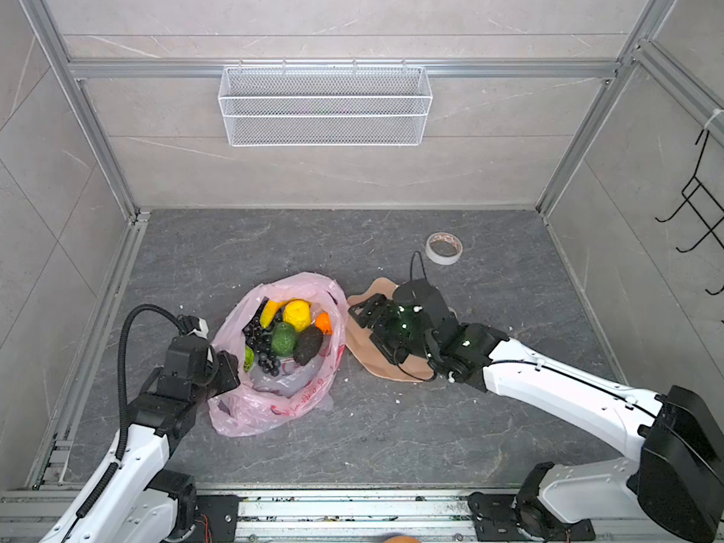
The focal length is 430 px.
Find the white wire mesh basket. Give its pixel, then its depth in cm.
(383, 113), 89.3 cm
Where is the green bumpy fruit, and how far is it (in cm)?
(284, 338), 91.3 cm
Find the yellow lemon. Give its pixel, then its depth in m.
(298, 312), 0.955 m
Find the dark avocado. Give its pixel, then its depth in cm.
(309, 341), 92.2 cm
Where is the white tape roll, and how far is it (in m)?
(435, 257), 1.109 m
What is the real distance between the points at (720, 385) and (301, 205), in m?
0.962
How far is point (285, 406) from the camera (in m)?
0.838
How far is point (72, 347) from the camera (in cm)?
100.6
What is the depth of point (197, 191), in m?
1.219
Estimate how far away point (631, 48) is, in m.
0.889
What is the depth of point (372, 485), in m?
0.804
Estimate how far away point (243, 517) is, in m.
0.766
